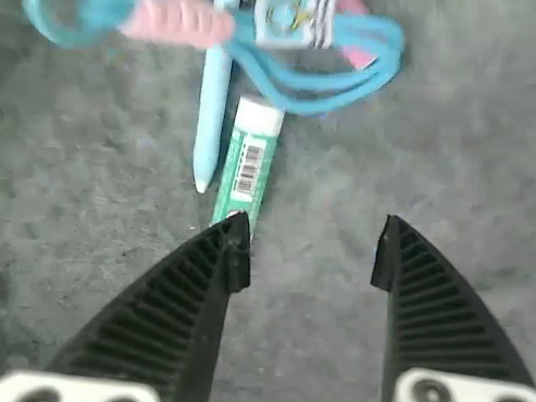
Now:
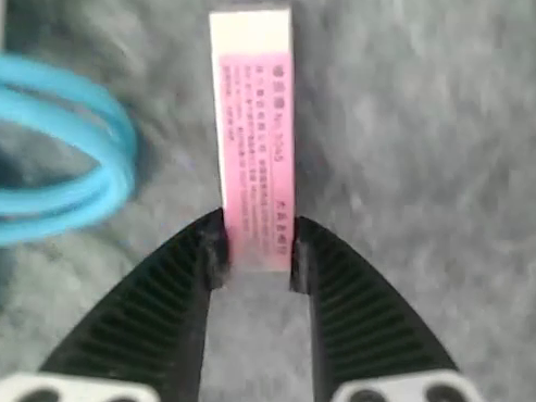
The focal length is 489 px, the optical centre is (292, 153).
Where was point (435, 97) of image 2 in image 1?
[480, 14]
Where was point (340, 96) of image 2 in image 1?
[428, 17]
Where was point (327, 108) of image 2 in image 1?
[421, 25]
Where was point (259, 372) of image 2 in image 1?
[383, 210]
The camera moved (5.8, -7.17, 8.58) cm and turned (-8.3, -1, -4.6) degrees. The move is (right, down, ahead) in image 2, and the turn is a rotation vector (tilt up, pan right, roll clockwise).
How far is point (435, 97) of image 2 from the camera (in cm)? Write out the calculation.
Match in image 1: (480, 14)
Lens distortion: small
Corrected for the turn = (480, 14) rotated by (8.3, 1, 4.6) degrees = (514, -50)
Disparity in y = -50 - 97 = -147 px
Pixels from centre = -50 - 153 = -203 px
Depth = (focal length · move down - pixels from centre · move ahead) / disparity = (489 · (-7.17) - (-203) · 8.58) / (-147) = (-3506.13 - (-1741.74)) / (-147) = -1764.39 / (-147) = 12.0 cm
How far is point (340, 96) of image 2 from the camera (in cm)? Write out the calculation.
Match in image 1: (428, 17)
Lens distortion: small
Corrected for the turn = (428, 17) rotated by (8.3, 1, 4.6) degrees = (459, -51)
Disparity in y = -51 - 96 = -147 px
Pixels from centre = -51 - 153 = -204 px
Depth = (focal length · move down - pixels from centre · move ahead) / disparity = (489 · (-7.17) - (-204) · 8.58) / (-147) = (-3506.13 - (-1750.32)) / (-147) = -1755.81 / (-147) = 11.9 cm
